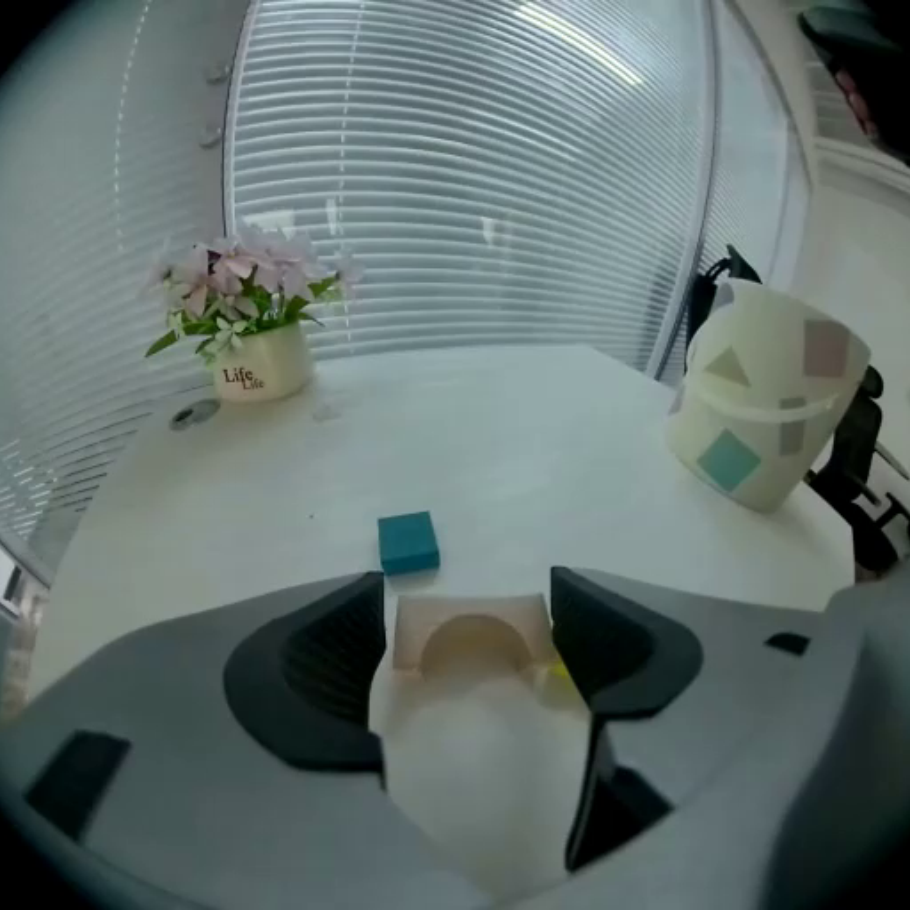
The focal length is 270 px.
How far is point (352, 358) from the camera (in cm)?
38.0
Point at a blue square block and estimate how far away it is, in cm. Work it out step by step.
Location: (409, 544)
Edges: (403, 514), (412, 574)
Size in the image = sqrt((412 - 403)^2 + (574 - 514)^2) = 61 px
Actual size: about 3.3 cm
Depth = focal length * actual size / size in the image = 270 * 3.3 / 61 = 14.6 cm
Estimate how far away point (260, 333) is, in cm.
22.2
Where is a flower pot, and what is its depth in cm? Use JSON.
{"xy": [246, 365], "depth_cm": 22.9}
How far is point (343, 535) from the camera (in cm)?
14.8
